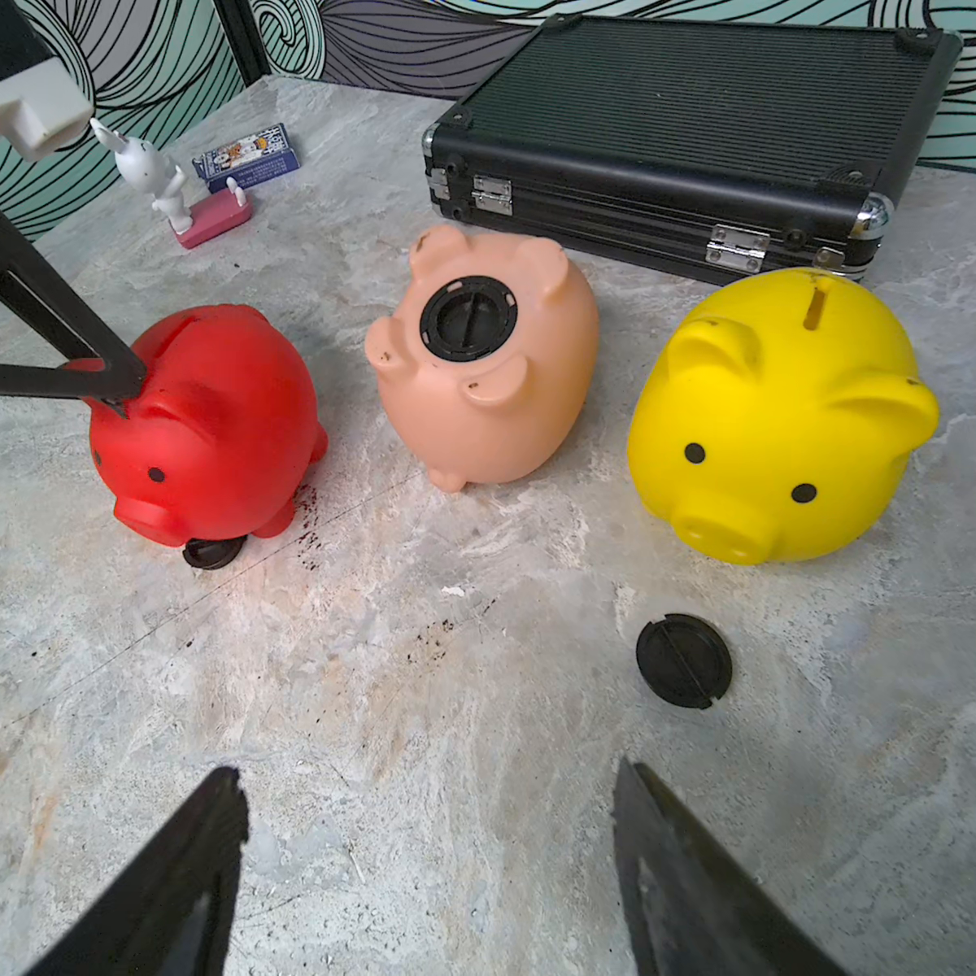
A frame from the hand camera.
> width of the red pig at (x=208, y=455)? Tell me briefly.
The red pig at (x=208, y=455): about 0.09 m.
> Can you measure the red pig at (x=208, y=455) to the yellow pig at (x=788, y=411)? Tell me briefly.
Roughly 0.23 m in a straight line.
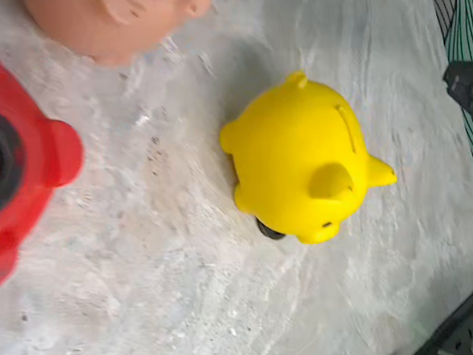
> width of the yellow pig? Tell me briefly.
The yellow pig: about 0.11 m.
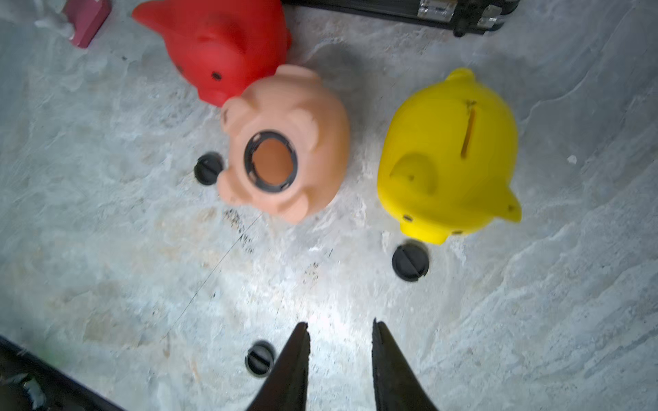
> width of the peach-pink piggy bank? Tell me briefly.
The peach-pink piggy bank: about 0.09 m.
